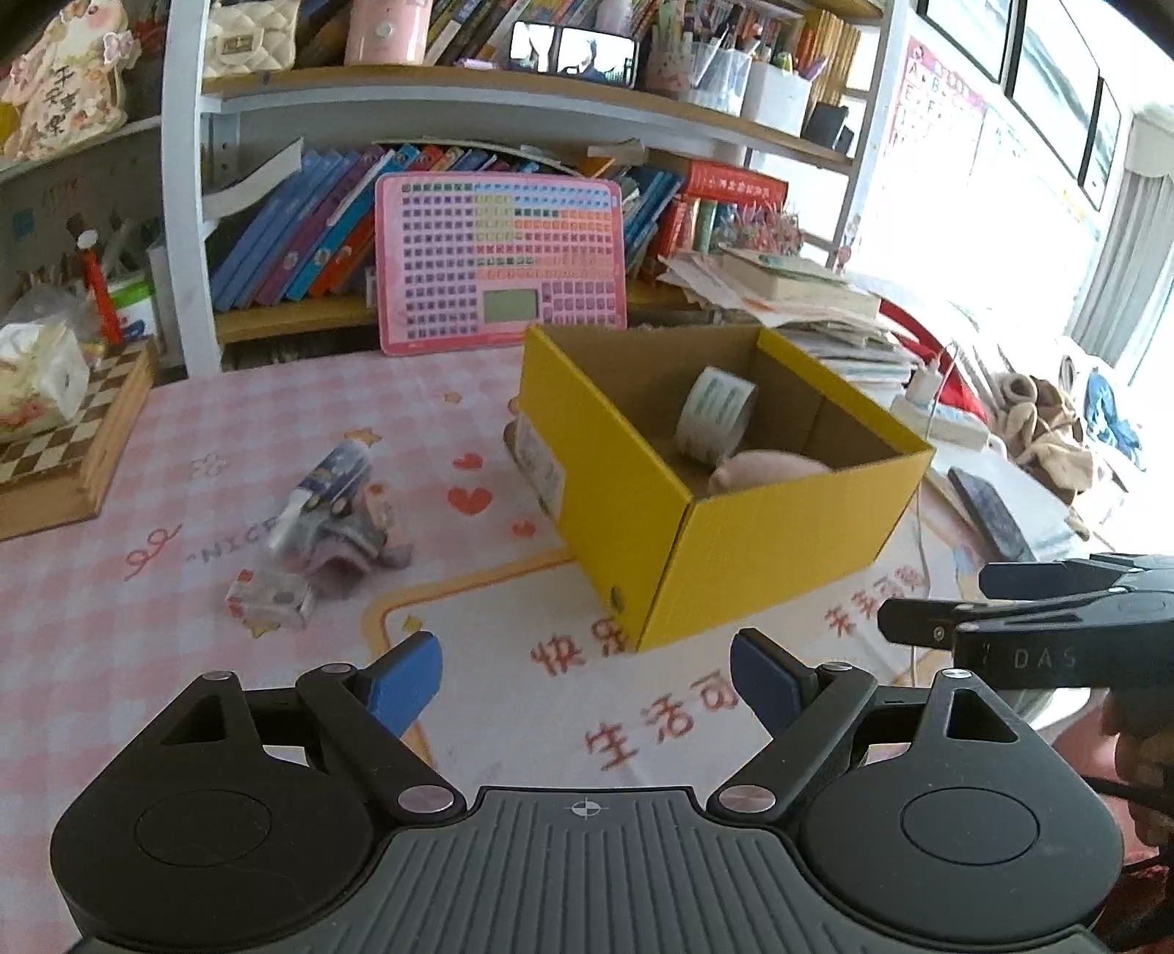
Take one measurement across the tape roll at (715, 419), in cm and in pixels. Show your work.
True size ≈ 7.9 cm
Edge pixels: (697, 460), (733, 375)
Apparent size = √((733 − 697)² + (460 − 375)²) = 92 px
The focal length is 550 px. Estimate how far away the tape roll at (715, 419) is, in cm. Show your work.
Depth = focal length × true size / apparent size = 550 × 7.9 / 92 = 47.2 cm
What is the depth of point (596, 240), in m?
0.641
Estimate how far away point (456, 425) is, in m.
0.483
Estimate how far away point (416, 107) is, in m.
0.606
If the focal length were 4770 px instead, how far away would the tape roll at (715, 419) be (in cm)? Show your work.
Depth = focal length × true size / apparent size = 4770 × 7.9 / 92 = 409.6 cm
